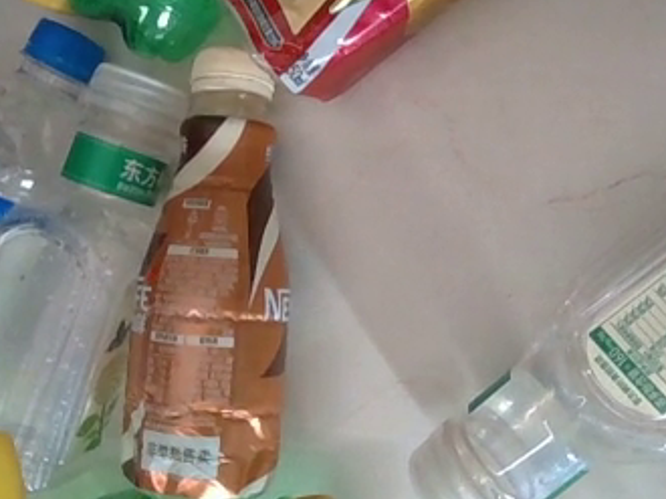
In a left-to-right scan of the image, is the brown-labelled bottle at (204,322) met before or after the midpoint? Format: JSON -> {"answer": "before"}
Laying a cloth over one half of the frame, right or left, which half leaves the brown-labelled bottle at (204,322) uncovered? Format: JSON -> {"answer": "right"}
